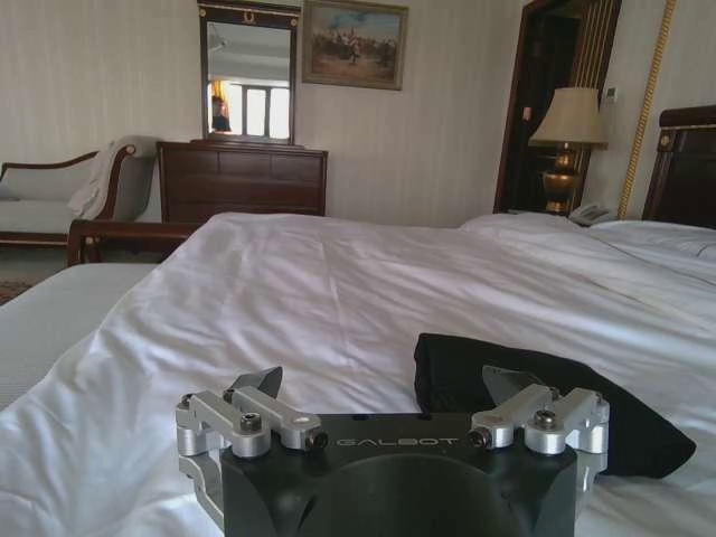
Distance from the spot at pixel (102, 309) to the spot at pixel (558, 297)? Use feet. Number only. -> 3.8
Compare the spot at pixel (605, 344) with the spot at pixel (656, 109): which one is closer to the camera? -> spot at pixel (605, 344)
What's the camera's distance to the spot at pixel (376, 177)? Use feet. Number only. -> 12.3
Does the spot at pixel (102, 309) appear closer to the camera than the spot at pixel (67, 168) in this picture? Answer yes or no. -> Yes.
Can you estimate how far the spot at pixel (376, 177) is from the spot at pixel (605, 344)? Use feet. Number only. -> 10.2
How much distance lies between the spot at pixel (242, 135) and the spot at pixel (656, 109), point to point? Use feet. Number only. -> 8.9
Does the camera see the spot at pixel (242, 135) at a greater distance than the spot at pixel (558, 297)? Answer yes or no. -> Yes.
